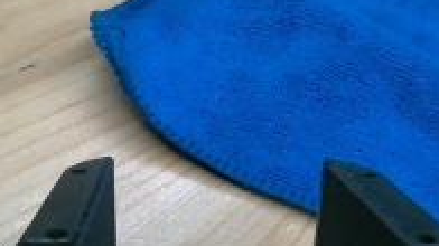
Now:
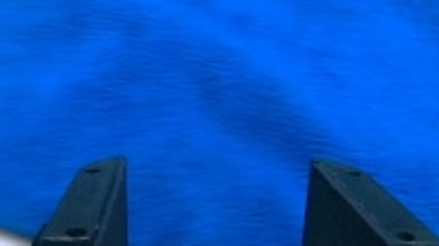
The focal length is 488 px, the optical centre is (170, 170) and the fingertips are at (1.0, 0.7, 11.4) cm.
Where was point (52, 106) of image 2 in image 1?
[275, 90]
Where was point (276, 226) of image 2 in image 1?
out of view
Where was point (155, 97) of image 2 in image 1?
[360, 93]
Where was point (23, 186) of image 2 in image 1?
[255, 153]
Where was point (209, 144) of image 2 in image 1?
[407, 138]
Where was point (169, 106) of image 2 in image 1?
[371, 102]
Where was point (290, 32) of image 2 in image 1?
out of view
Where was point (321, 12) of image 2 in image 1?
out of view
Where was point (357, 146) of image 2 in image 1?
out of view
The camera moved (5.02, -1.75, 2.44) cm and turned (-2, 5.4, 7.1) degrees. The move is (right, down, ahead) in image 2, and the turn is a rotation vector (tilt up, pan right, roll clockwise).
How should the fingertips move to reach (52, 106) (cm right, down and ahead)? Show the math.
In image 1: (275, 90)
Lens distortion: small
Corrected for the turn = (275, 90) rotated by (2, -5.4, -7.1) degrees = (217, 64)
Parallax in x = 217 − 52 = 165 px
Pixels from centre = 217 − 170 = 47 px
Depth = (focal length × move right − pixels from centre × move ahead) / parallax = (488 × 5.02 − 47 × 2.44) / 165 = (2449.76 − 114.68) / 165 = 2335.08 / 165 = 14.2 cm
Right of the camera = (x − centre x) × depth / focal length = (52 − 170) × 14.2 / 488 = -3.4 cm
Down from the camera = (y − centre y) × depth / focal length = (106 − 170) × 14.2 / 488 = -1.9 cm
From the fingertips = (right, down, depth) − fingertips = (-3.4, -1.9, 14.2) − (1.0, 0.7, 11.4) = (-4.4, -2.6, 2.8) cm
Would closing now pinch that exact spot? no
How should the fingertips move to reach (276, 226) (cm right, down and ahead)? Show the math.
In image 1: out of view, so can't triangulate
Depth by eye ≈ 13.1 cm
Right of the camera = (x − centre x) × depth / focal length = (276 − 170) × 13.1 / 488 = 2.8 cm
Down from the camera = (y − centre y) × depth / focal length = (226 − 170) × 13.1 / 488 = 1.5 cm
From the fingertips = (right, down, depth) − fingertips = (2.8, 1.5, 13.1) − (1.0, 0.7, 11.4) = (1.8, 0.8, 1.7) cm
Would closing now pinch that exact spot? maybe
